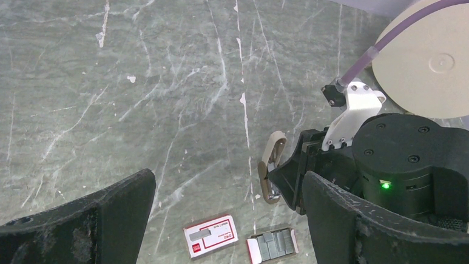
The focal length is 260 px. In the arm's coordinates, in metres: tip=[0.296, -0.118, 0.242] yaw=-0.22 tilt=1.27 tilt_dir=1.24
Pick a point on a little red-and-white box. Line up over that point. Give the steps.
Little red-and-white box: pixel (211, 235)
Going straight down, the gripper lands at: (172, 214)
Error right in the image ≈ 0.052 m
Error up in the image ≈ -0.026 m
Image right, in the arm's axes = (cos(yaw), sin(yaw)) = (cos(-0.22), sin(-0.22)) = (0.976, -0.218)
Image up, in the arm's axes = (-sin(yaw), cos(yaw)) = (0.218, 0.976)
Move = error right × image right + error up × image up = 0.052 × (0.976, -0.218) + (-0.026) × (0.218, 0.976) = (0.045, -0.037) m
Target = tip + move = (0.296, -0.118) + (0.045, -0.037) = (0.341, -0.155) m
Length of the move = √(0.045² + (-0.037)²) = 0.058 m
Already lined up (within 0.02 m)? 0.058 ≥ 0.02, so no
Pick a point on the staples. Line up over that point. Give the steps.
Staples: pixel (276, 244)
Going straight down, the gripper lands at: (172, 214)
Error right in the image ≈ 0.153 m
Error up in the image ≈ -0.038 m
Image right, in the arm's axes = (cos(yaw), sin(yaw)) = (cos(-0.22), sin(-0.22)) = (0.976, -0.218)
Image up, in the arm's axes = (-sin(yaw), cos(yaw)) = (0.218, 0.976)
Move = error right × image right + error up × image up = 0.153 × (0.976, -0.218) + (-0.038) × (0.218, 0.976) = (0.141, -0.070) m
Target = tip + move = (0.296, -0.118) + (0.141, -0.070) = (0.437, -0.188) m
Length of the move = √(0.141² + (-0.070)²) = 0.157 m
Already lined up (within 0.02 m)? 0.157 ≥ 0.02, so no
